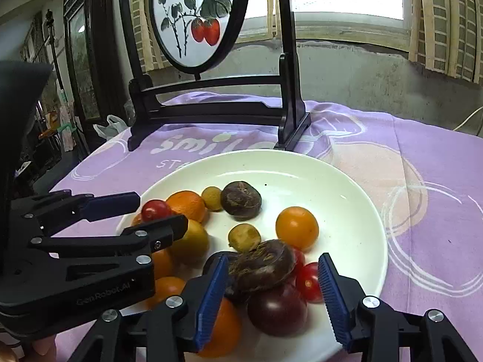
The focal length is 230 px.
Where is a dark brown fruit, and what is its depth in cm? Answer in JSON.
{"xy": [261, 266], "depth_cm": 13.5}
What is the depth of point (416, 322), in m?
0.07
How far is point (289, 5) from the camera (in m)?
0.21
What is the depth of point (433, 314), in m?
0.06
